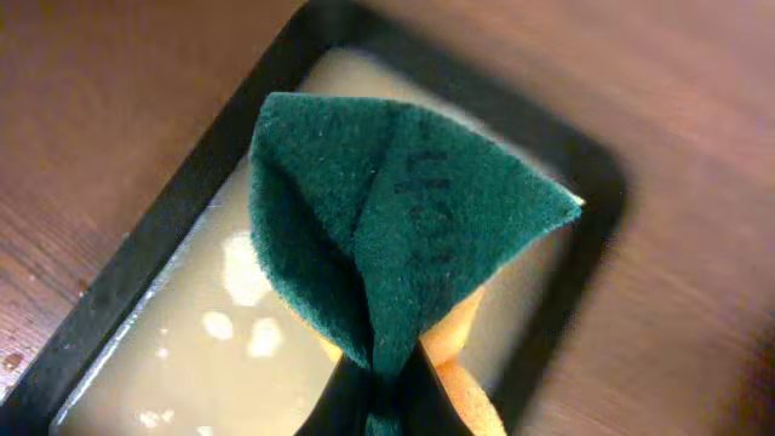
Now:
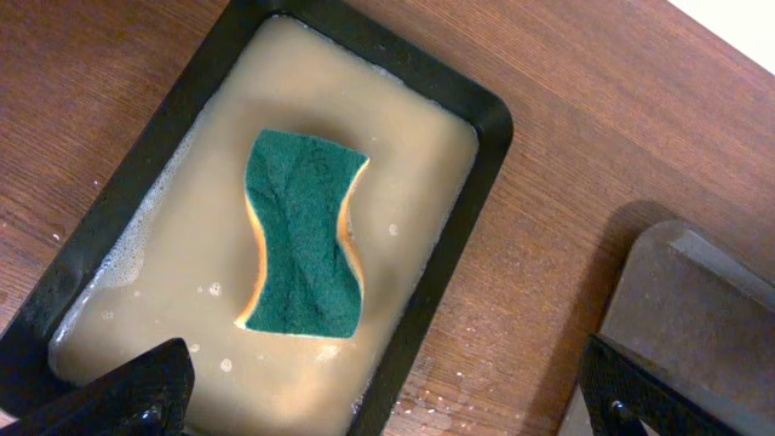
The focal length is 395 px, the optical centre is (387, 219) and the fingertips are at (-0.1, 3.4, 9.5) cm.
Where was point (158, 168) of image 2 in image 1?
[187, 223]
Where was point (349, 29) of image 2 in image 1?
[422, 61]
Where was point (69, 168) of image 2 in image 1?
[101, 218]
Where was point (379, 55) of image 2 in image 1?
[459, 92]
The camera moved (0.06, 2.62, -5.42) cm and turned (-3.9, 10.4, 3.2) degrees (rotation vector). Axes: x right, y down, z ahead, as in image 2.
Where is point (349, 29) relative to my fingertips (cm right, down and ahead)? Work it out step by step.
Match in image 1: (422, 61)
Lens distortion: small
Without the rotation = (422, 61) rotated by (3.9, -10.4, -3.2) degrees = (340, 29)
Parallax in x = 340 - 349 = -9 px, too small to triangulate
Estimated depth ≈ 26.2 cm
Right of the camera = (x - centre x) · depth / focal length = (349 - 387) · 26.2 / 395 = -2.5 cm
Down from the camera = (y - centre y) · depth / focal length = (29 - 219) · 26.2 / 395 = -12.6 cm
From the fingertips = (right, down, depth) - fingertips = (-2.5, -12.6, 26.2) - (-0.1, 3.4, 9.5) = (-2.4, -16.0, 16.7) cm
Between the fingers? no
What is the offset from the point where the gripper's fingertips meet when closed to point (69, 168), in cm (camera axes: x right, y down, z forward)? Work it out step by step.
Match in image 1: (101, 218)
Lens distortion: small
Without the rotation = (101, 218) rotated by (3.9, -10.4, -3.2) degrees = (-27, 210)
Parallax in x = -27 - 69 = -96 px
Pixels from centre = -27 - 387 = -414 px
Depth = (focal length · move right - pixels from centre · move ahead) / parallax = (395 · 0.06 - (-414) · (-5.42)) / (-96) = (23.7 - 2243.88) / (-96) = -2220.18 / (-96) = 23.1 cm
Right of the camera ≈ -18.9 cm
Down from the camera ≈ -3.0 cm
From the fingertips = (right, down, depth) - fingertips = (-18.9, -3.0, 23.1) - (-0.1, 3.4, 9.5) = (-18.8, -6.4, 13.6) cm
Between the fingers? no
